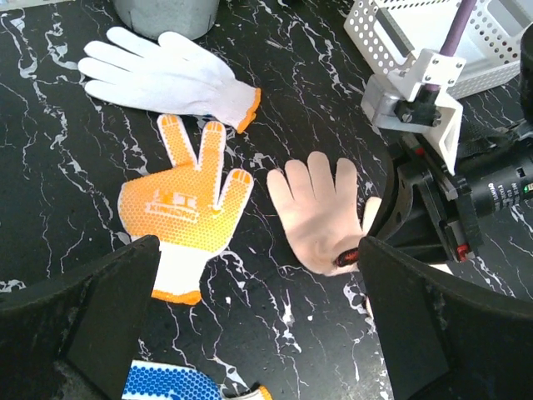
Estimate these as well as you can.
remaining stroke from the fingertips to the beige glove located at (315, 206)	17 centimetres
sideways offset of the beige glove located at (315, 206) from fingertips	right by 7 centimetres
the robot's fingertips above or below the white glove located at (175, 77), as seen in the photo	below
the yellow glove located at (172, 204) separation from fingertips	20 centimetres
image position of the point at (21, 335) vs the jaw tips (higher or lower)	lower
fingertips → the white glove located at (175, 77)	34 centimetres
